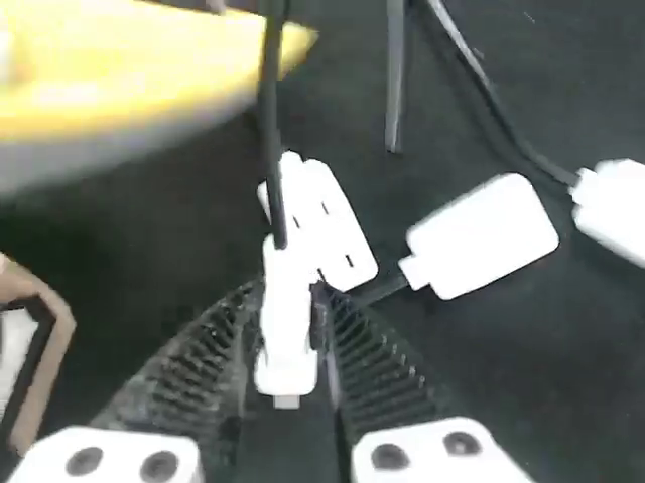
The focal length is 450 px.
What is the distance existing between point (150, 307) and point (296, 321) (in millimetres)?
97

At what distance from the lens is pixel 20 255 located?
0.190 meters

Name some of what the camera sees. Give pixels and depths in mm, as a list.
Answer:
- white plug [284, 347]: 123 mm
- white block [484, 236]: 174 mm
- white socket [325, 224]: 181 mm

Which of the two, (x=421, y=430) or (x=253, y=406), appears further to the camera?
(x=253, y=406)

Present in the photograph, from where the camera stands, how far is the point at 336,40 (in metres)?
0.183

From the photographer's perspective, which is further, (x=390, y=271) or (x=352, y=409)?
(x=390, y=271)

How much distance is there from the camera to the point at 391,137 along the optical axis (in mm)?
186

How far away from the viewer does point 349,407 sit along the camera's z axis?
0.291 feet

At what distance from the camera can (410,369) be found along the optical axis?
0.317ft

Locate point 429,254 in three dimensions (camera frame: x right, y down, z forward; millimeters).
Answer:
(38, 5, 177)

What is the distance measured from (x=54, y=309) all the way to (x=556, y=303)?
211mm

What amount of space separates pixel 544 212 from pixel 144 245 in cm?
16.7

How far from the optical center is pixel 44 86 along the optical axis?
0.073 m

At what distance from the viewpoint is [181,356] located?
99mm

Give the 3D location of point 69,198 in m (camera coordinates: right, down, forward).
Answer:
(-0.108, -0.018, 0.188)

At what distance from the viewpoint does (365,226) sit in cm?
18.9

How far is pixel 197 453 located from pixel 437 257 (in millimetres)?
123
